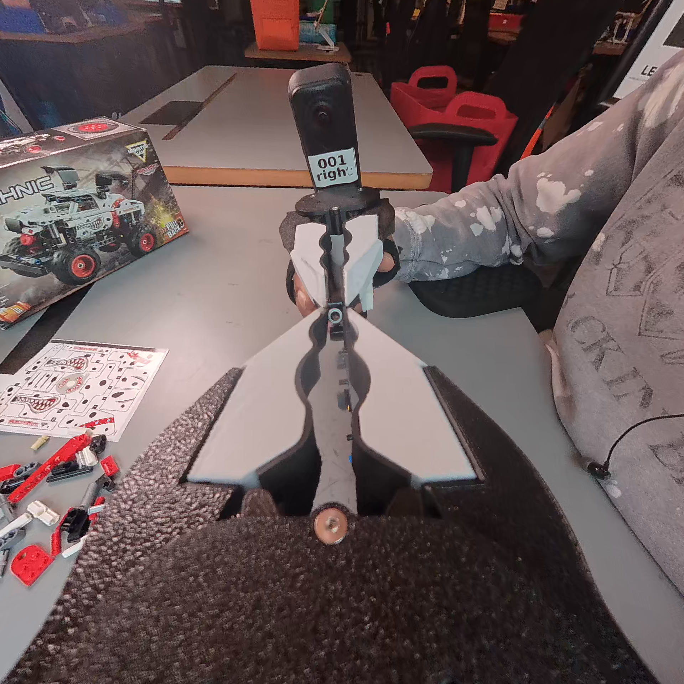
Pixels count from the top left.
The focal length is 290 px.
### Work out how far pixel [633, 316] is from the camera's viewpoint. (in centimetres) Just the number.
23.3

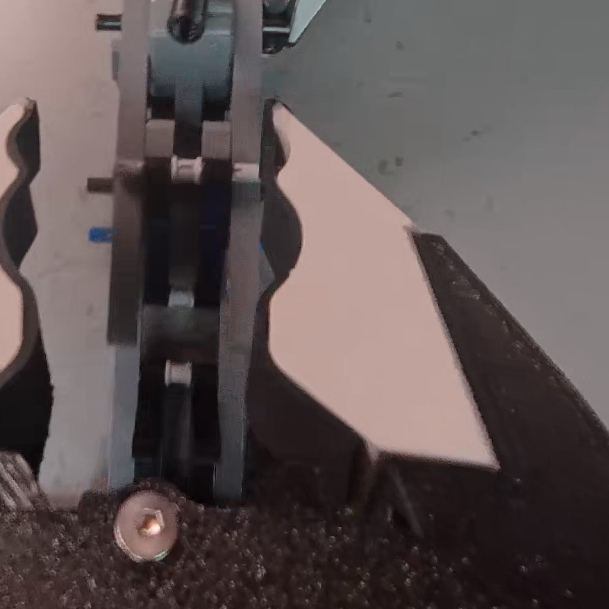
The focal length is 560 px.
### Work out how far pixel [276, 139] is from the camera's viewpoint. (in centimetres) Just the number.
12.0

